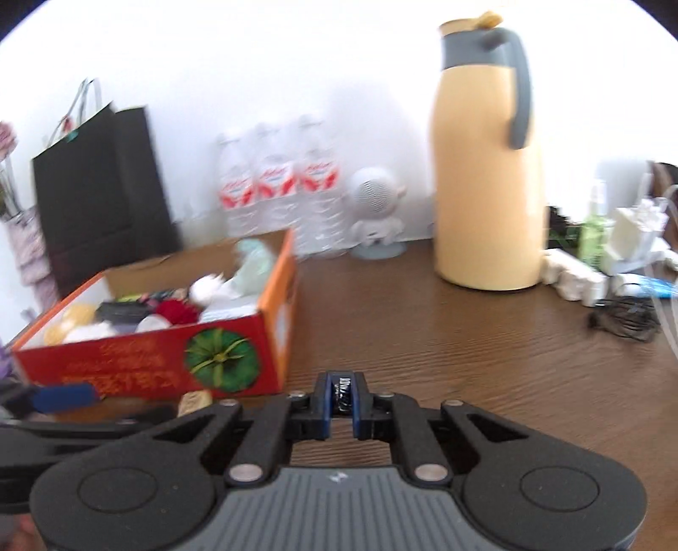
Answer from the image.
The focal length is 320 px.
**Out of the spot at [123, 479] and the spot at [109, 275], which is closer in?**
the spot at [123, 479]

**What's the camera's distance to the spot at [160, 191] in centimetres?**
45.3 centimetres

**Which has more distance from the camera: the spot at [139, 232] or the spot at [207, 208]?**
the spot at [207, 208]

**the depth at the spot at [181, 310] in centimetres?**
32.1 centimetres

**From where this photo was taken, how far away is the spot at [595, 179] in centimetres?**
46.0 centimetres

